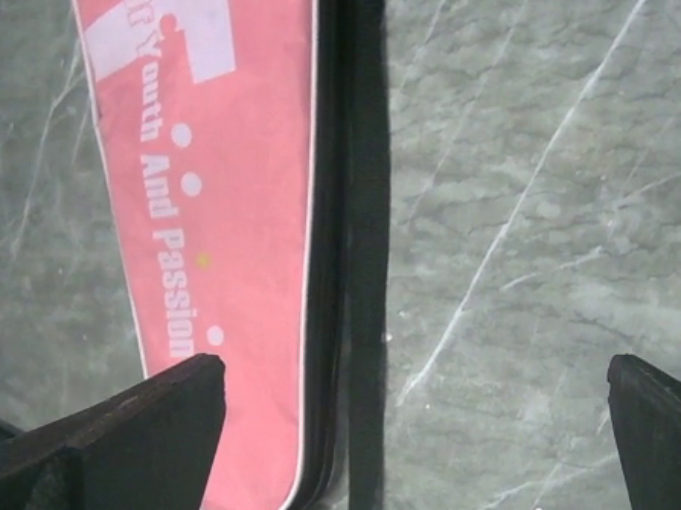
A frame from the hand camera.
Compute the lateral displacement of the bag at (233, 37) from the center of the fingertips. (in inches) It comes to 3.6 in to the left.
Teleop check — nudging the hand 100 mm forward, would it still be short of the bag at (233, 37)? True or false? true
